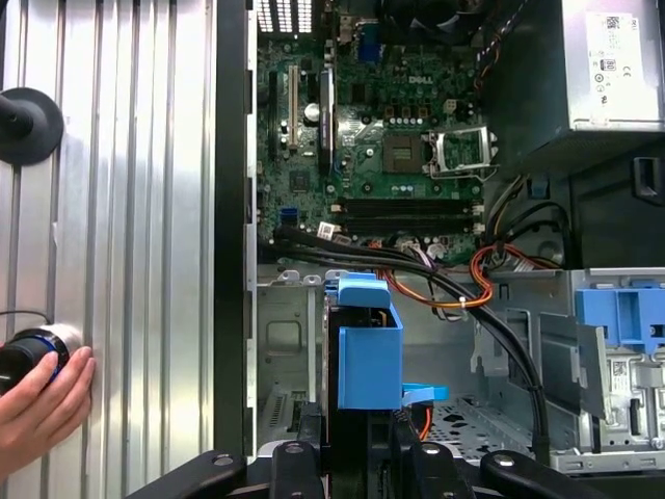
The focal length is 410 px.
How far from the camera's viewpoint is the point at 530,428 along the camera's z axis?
352mm

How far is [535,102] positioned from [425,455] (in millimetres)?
342

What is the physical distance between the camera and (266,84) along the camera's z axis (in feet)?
1.425

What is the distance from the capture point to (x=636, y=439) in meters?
0.289

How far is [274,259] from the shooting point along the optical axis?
41.3cm

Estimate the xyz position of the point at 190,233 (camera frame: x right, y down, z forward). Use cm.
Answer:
(-15.1, -2.2, 43.7)

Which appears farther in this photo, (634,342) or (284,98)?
(284,98)

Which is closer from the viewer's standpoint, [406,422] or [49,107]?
[406,422]

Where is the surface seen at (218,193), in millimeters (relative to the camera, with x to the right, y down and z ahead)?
(-75, -40, 270)

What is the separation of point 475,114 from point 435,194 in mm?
100

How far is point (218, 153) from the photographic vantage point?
10.73 inches

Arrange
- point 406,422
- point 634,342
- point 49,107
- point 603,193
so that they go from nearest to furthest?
point 406,422
point 634,342
point 603,193
point 49,107

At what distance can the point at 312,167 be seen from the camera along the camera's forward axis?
1.422ft

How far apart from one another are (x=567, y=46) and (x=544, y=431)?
29.0cm

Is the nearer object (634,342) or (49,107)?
(634,342)

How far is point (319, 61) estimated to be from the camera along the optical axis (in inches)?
17.39

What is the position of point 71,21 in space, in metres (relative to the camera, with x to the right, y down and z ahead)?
(-0.290, -0.258, 0.450)

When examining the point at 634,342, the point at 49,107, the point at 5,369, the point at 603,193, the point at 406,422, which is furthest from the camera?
the point at 49,107

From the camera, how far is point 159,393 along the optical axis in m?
0.425

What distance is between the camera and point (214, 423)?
0.846ft

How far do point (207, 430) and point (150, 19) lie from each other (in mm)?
453

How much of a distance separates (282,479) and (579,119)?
1.077 feet

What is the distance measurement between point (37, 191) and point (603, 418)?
1.782 feet
